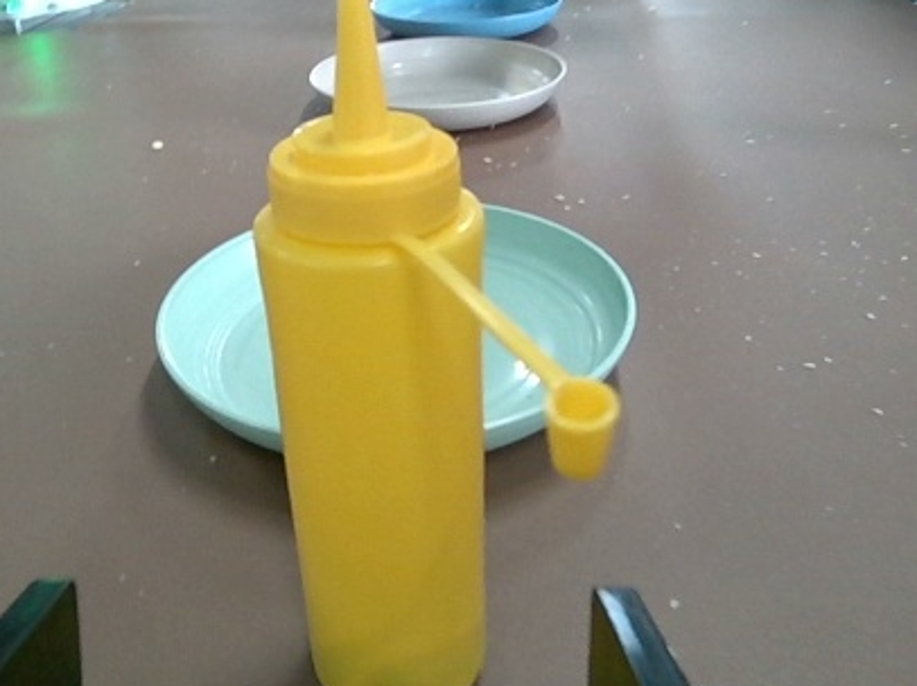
The end effector points straight at the yellow squeeze bottle at x=367, y=229 after shifting 0.5 cm right and 7.1 cm up.
To face the mint-green plate at x=547, y=274 head-on, the hand should translate 8.2 cm right and 3.7 cm up.
The axial distance from the jaws to the mint-green plate at x=547, y=274 is 25.3 cm.
